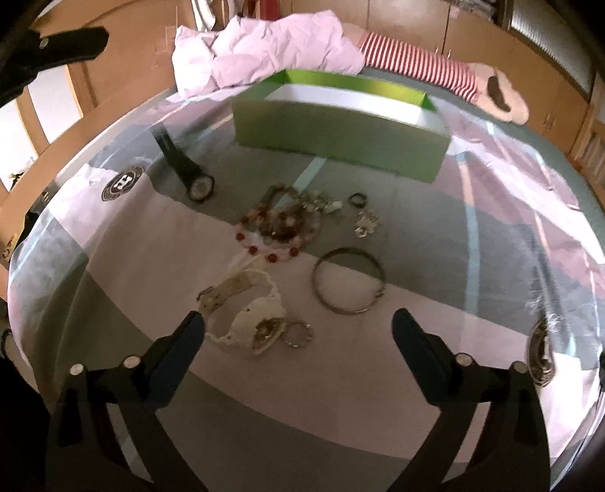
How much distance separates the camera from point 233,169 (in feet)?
0.880

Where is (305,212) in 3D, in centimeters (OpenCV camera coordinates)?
(0.6, -3.3, 22.6)

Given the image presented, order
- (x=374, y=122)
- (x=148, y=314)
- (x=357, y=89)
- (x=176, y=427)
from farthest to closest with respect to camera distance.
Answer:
1. (x=357, y=89)
2. (x=374, y=122)
3. (x=148, y=314)
4. (x=176, y=427)

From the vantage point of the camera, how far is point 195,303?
0.170 metres

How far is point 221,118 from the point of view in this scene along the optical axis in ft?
1.192

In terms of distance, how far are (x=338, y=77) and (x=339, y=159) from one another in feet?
0.689

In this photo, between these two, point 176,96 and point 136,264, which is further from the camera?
point 176,96

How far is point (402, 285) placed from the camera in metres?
0.180

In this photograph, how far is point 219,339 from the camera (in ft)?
0.497

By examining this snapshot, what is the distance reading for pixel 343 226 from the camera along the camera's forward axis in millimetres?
216

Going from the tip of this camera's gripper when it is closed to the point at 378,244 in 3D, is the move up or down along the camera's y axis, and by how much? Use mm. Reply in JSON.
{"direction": "up", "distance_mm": 38}

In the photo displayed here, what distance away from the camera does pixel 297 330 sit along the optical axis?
0.526 feet

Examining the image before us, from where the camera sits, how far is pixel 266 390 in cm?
13.5

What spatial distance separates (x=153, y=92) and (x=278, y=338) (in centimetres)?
69.3

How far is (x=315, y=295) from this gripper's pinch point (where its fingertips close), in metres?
0.049

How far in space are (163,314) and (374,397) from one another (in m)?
0.174

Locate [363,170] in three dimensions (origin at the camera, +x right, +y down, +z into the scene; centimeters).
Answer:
(8.0, -9.3, 26.8)

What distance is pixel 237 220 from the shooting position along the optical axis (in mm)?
220

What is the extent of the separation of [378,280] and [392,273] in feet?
0.051

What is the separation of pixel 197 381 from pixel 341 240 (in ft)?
0.546

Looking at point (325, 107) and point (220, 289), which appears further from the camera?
point (325, 107)

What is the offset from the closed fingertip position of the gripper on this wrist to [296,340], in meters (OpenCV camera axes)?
(-0.003, 0.030, 0.027)

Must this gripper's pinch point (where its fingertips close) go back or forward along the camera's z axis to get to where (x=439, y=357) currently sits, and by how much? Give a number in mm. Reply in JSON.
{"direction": "back", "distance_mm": 62}

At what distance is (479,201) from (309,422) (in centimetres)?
32.2

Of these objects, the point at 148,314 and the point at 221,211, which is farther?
the point at 221,211

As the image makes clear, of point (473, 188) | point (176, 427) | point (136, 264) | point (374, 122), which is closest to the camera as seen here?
point (176, 427)

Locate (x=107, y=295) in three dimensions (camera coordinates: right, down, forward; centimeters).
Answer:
(-18.9, 4.9, 16.7)
